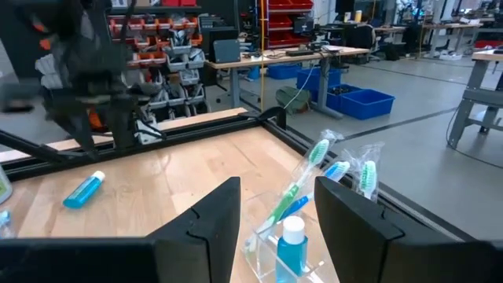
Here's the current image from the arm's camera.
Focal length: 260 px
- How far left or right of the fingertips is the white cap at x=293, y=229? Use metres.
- Right: 0.03 metres
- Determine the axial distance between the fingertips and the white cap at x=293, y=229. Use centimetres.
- 12 centimetres
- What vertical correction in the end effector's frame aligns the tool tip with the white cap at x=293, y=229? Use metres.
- Down: 0.12 metres
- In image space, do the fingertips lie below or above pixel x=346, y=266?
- Above
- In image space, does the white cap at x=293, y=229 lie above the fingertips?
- No
